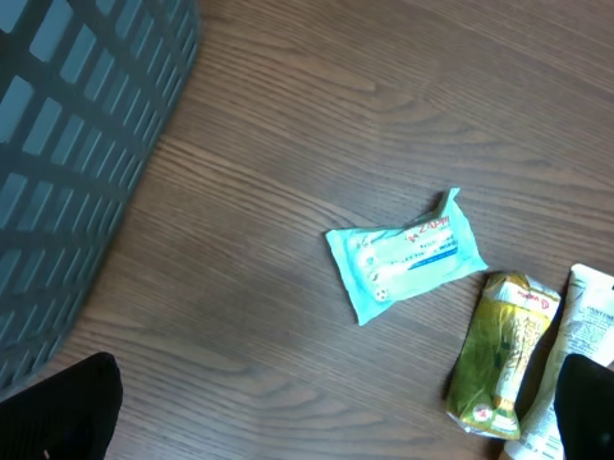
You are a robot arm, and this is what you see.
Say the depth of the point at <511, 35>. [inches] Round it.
Somewhere near 15 in.
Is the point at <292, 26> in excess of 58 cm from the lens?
nope
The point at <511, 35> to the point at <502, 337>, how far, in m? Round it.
Looks like 0.29 m.
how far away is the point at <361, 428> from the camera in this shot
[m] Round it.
Close to 0.37 m.
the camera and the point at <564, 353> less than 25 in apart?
yep
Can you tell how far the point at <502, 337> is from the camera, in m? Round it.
Close to 0.34 m.
